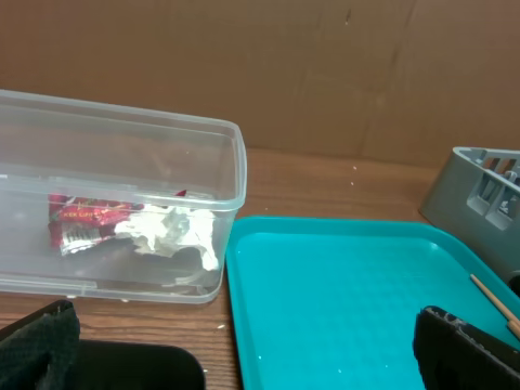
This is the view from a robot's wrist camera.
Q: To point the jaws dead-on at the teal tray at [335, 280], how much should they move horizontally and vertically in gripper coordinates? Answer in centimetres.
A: 9.0cm right, 16.5cm down
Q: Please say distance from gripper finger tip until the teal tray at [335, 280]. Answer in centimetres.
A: about 28.7cm
